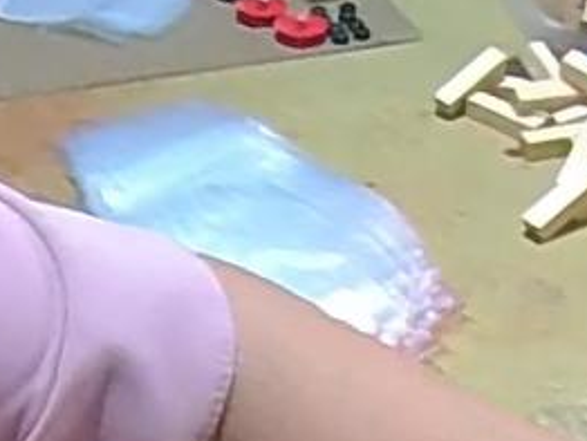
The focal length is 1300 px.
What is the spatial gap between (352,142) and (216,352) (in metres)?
0.354

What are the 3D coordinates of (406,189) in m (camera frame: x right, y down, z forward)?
(0.052, -0.015, 0.600)

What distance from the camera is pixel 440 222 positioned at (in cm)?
57.6

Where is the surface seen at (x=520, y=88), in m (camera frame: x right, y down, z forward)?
(0.110, -0.064, 0.628)

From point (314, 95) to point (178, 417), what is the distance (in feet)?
1.308

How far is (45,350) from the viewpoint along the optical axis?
0.858 feet

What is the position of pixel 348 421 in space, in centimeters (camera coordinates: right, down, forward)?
(1.2, 4.5, 28.9)

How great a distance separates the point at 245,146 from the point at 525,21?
16.5 centimetres

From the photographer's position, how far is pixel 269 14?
2.342 ft

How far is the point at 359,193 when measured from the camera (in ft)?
1.853

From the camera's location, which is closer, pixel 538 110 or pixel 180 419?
pixel 180 419

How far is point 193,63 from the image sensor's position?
69.0 centimetres

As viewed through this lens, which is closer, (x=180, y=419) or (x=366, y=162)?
(x=180, y=419)

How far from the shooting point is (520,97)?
62.7 centimetres

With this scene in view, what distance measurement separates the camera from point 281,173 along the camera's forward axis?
0.577m

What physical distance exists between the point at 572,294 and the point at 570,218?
44 mm

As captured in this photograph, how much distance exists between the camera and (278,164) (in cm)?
58.0

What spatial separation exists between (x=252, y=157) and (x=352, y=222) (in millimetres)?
62

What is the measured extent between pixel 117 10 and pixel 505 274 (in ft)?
0.971

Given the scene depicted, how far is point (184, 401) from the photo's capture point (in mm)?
280
